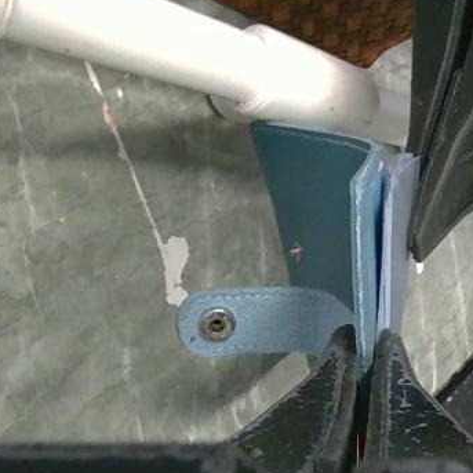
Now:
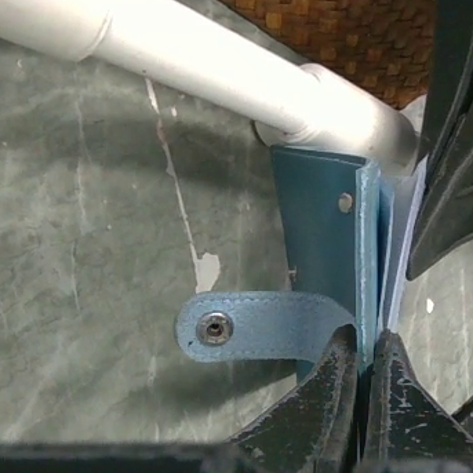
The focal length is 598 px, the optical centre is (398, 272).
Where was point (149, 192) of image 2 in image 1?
[102, 179]
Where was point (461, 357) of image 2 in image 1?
[458, 315]
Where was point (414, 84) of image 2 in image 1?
[378, 38]
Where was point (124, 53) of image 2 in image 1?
[40, 31]
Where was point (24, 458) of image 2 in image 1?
on the gripper
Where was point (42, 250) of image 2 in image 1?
out of view
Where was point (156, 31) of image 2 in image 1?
[70, 4]
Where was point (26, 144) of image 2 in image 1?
out of view
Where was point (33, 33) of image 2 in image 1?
out of view
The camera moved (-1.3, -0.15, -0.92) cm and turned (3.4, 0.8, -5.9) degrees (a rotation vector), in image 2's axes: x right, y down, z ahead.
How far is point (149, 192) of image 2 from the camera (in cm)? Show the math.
Same point in image 1: (102, 179)
Lens distortion: small
With the camera's turn undone = (102, 179) rotated by (-3.4, -0.8, 5.9) degrees = (104, 184)
Parallax in x = 104 − 149 = -45 px
Pixels from centre = 104 − 398 = -294 px
Depth = (focal length × move right − pixels from centre × move ahead) ÷ parallax = (598 × (-1.3) − (-294) × (-0.92)) ÷ (-45) = (-777.4 − 270.48) ÷ (-45) = -1047.88 ÷ (-45) = 23.3 cm
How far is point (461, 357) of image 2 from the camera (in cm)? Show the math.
Same point in image 1: (458, 315)
Lens distortion: small
With the camera's turn undone = (458, 315) rotated by (-3.4, -0.8, 5.9) degrees = (443, 356)
Parallax in x = 443 − 461 = -18 px
Pixels from centre = 443 − 398 = 45 px
Depth = (focal length × move right − pixels from centre × move ahead) ÷ parallax = (598 × (-1.3) − 45 × (-0.92)) ÷ (-18) = (-777.4 − (-41.4)) ÷ (-18) = -736 ÷ (-18) = 40.9 cm
